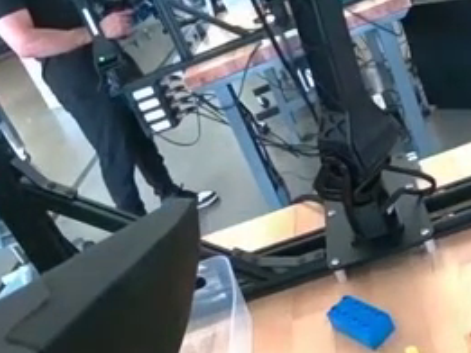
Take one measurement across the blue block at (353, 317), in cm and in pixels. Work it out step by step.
Actual size ≈ 6.4 cm
Endpoints: (333, 306), (389, 336)
Apparent size = √((389 − 333)² + (336 − 306)²) = 64 px
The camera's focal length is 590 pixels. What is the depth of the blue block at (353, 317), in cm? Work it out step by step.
Distance = focal length × actual size / apparent size = 590 × 6.4 / 64 = 59.0 cm
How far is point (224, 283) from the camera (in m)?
0.64
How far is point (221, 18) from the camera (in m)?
2.16
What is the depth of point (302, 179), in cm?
238.3
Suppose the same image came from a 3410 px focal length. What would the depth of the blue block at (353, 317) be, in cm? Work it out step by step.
Distance = focal length × actual size / apparent size = 3410 × 6.4 / 64 = 341.0 cm
